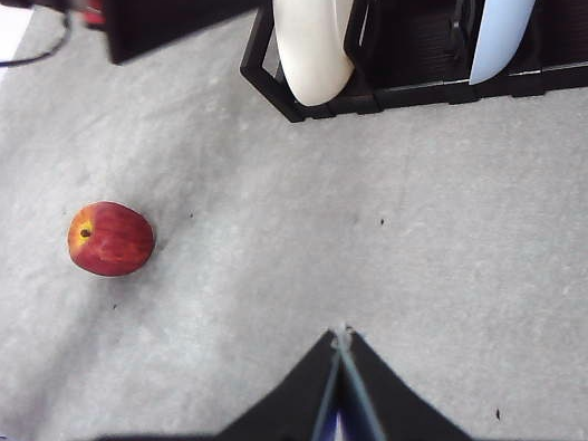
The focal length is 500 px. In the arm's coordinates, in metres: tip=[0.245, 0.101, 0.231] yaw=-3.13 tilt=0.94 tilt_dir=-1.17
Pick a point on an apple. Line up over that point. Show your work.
Apple: at (111, 239)
Going straight down, the gripper lands at: (508, 434)
Offset right in the picture ≈ -0.327 m
Offset up in the picture ≈ 0.179 m
Picture right, in the arm's axes = (cos(yaw), sin(yaw)) = (cos(-3.13), sin(-3.13)) = (-1.000, -0.012)
Picture up, in the arm's axes = (-sin(yaw), cos(yaw)) = (0.012, -1.000)
Move = offset right × picture right + offset up × picture up = -0.327 × (-1.000, -0.012) + 0.179 × (0.012, -1.000) = (0.329, -0.175) m
New position = tip + move = (0.245, 0.101) + (0.329, -0.175) = (0.574, -0.074) m
Distance to move = √(0.329² + (-0.175)²) = 0.373 m
Lined up before moving (within 0.02 m)? 0.373 ≥ 0.02, so no
